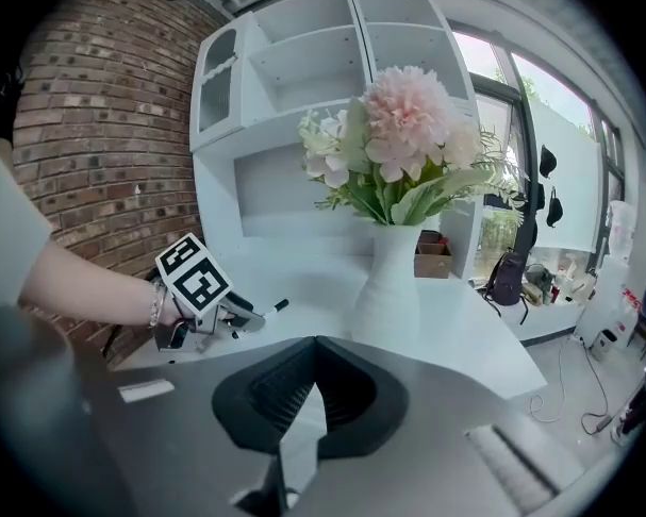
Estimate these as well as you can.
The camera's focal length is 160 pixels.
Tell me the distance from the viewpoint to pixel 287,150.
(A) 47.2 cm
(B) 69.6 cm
(B) 69.6 cm
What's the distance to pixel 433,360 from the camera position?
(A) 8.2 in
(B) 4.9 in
(A) 8.2 in
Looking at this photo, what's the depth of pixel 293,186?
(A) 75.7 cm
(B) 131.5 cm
(A) 75.7 cm
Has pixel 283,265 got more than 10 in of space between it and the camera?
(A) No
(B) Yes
(B) Yes
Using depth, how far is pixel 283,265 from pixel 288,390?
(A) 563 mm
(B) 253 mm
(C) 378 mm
(A) 563 mm
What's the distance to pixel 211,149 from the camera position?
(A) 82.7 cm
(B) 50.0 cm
(B) 50.0 cm
